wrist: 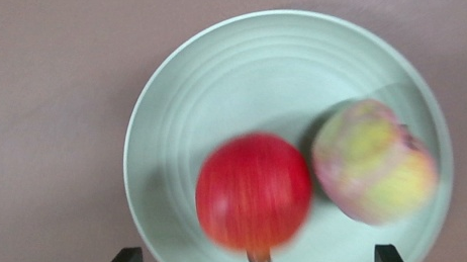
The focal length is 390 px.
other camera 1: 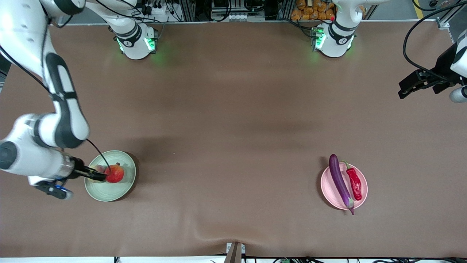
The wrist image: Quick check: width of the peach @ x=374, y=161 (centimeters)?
Approx. 7.3 centimeters.
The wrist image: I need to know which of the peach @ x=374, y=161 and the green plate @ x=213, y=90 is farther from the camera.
The green plate.
